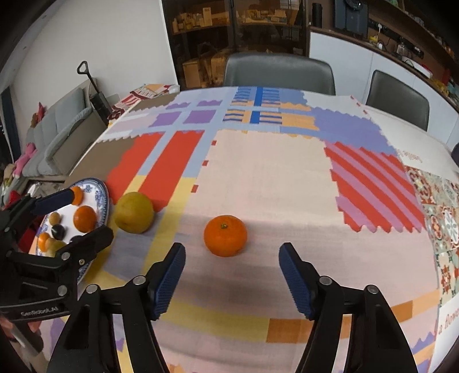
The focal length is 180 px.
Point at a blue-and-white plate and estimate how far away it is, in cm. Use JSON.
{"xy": [96, 193], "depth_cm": 23.1}
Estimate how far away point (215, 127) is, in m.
0.320
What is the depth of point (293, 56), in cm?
42.2
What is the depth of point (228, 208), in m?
0.208
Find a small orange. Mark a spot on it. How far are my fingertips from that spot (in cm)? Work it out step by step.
Where the fingertips would meet: pixel (233, 246), depth: about 12.9 cm
Small orange: pixel (225, 233), depth: about 15.5 cm
Ahead = object depth - fingertip depth = 15.5 - 12.9 = 2.6 cm
Right of the fingertips: about -0.7 cm
Down from the fingertips: about -0.5 cm
Total distance = sqrt(ahead^2 + right^2 + down^2) = sqrt(2.6^2 + (-0.7)^2 + (-0.5)^2) = 2.7 cm
